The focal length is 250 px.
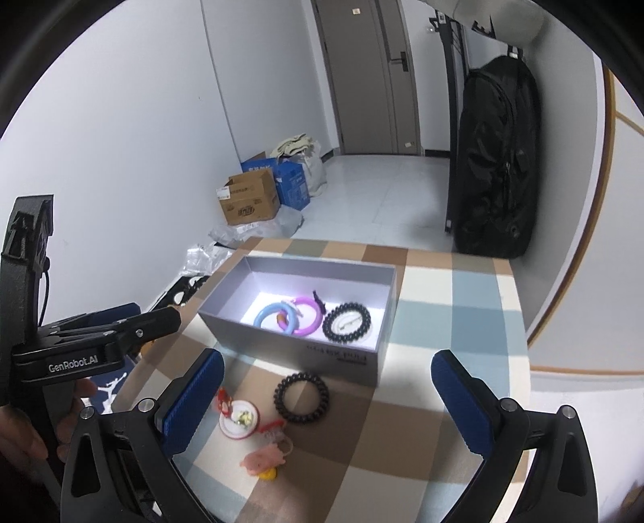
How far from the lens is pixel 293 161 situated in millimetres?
1400

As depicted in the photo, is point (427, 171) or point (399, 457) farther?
point (427, 171)

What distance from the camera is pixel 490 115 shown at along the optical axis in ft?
0.889

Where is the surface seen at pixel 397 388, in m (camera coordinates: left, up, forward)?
(-0.060, -0.096, 0.198)

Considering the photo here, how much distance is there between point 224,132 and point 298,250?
3.828 ft

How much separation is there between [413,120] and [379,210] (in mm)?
1341

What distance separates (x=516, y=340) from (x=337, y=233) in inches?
42.54

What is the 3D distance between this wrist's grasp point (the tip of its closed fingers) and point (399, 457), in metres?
0.116

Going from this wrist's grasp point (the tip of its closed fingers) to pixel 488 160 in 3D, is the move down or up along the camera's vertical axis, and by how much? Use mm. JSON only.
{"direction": "up", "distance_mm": 241}

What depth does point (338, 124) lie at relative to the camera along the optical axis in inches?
86.32

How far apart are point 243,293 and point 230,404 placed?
13.7 cm

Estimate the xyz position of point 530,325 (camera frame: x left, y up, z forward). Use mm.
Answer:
(-377, -87, 346)

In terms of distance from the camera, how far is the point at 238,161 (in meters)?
1.253

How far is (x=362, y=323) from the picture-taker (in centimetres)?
24.7

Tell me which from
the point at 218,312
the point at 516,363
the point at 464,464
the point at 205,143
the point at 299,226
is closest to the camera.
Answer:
the point at 464,464

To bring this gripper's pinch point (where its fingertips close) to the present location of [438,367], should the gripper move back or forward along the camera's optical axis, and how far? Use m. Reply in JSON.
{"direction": "back", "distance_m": 0.035}

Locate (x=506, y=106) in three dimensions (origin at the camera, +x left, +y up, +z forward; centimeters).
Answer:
(-28.2, 27.4, 24.3)

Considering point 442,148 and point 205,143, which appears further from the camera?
point 442,148

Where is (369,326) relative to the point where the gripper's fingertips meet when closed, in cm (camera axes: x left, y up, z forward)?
(-3.9, -1.1, 11.5)

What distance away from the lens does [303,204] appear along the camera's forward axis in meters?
1.482

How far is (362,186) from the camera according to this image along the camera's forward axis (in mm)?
1663

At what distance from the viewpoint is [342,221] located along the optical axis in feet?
4.309

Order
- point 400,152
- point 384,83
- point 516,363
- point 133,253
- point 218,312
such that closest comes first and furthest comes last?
1. point 516,363
2. point 218,312
3. point 133,253
4. point 384,83
5. point 400,152

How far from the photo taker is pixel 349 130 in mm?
2224

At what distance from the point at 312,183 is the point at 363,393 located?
5.085 feet

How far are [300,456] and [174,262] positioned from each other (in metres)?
1.112

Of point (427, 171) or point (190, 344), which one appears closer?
point (190, 344)
